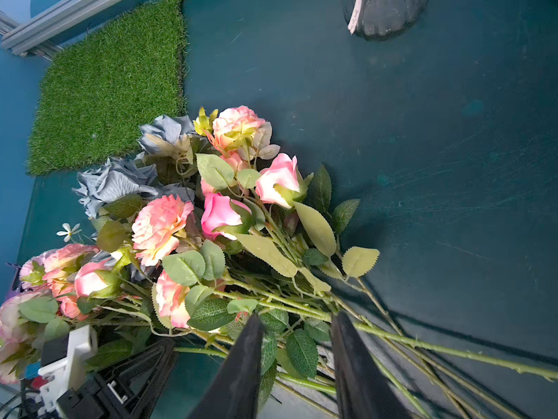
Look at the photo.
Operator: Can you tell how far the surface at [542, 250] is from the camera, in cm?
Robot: About 20.2 cm.
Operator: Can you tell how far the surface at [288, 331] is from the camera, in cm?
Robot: About 25.1 cm.
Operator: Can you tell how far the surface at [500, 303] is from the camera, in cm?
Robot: About 21.0 cm.
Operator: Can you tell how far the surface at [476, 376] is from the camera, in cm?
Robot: About 21.1 cm.
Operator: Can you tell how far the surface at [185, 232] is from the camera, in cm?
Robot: About 26.3 cm.
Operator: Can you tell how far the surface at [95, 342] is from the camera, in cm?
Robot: About 29.5 cm.
